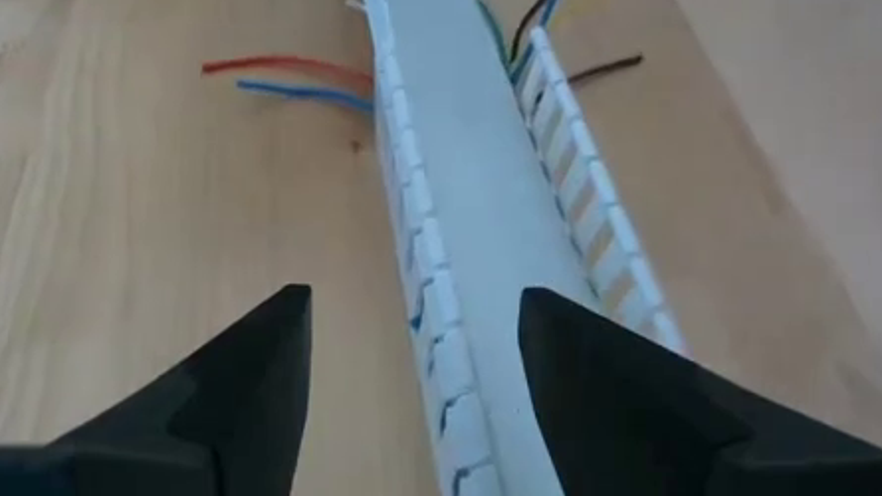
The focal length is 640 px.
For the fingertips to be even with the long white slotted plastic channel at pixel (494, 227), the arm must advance 0.056 m.
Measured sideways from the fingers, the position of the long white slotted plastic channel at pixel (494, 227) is 0.023 m right.
